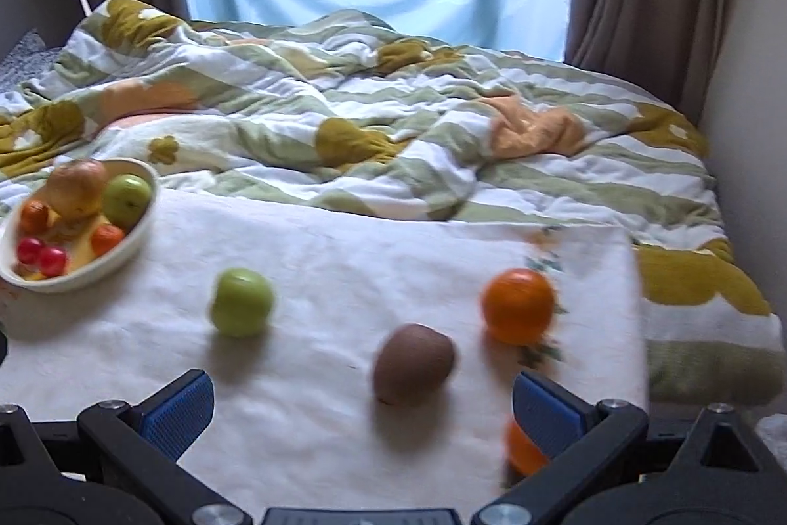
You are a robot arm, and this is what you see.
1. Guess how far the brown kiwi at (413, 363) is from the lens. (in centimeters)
30.4
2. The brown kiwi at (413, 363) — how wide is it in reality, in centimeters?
4.7
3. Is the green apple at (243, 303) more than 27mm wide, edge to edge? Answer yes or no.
yes
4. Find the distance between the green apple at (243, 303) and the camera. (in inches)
13.4
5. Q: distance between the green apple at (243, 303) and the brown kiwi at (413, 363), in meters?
0.127
